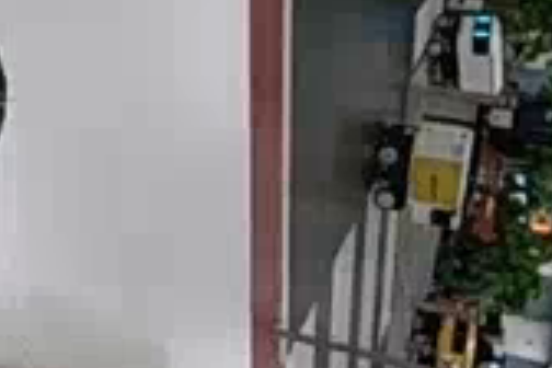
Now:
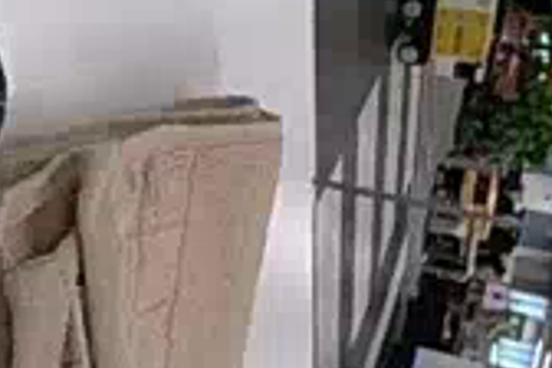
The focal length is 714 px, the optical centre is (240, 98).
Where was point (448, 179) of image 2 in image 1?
[427, 323]
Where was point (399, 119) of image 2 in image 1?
[375, 266]
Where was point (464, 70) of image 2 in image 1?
[440, 217]
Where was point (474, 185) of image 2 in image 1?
[452, 333]
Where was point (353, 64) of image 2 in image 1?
[329, 208]
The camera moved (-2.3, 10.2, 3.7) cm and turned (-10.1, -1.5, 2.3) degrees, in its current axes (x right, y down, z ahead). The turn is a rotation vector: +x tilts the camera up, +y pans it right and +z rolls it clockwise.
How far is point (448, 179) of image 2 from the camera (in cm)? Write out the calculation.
Same point in image 1: (427, 323)
Lens distortion: small
Without the rotation = (427, 323) rotated by (10.1, 1.5, -2.3) degrees = (446, 184)
Shift in y = 184 - 179 = 5 px, too small to triangulate
Depth: about 871.1 cm
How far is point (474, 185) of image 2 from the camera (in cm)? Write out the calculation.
Same point in image 1: (452, 333)
Lens distortion: small
Without the rotation = (452, 333) rotated by (10.1, 1.5, -2.3) degrees = (470, 193)
Shift in y = 193 - 185 = 8 px, too small to triangulate
Depth: about 864.0 cm
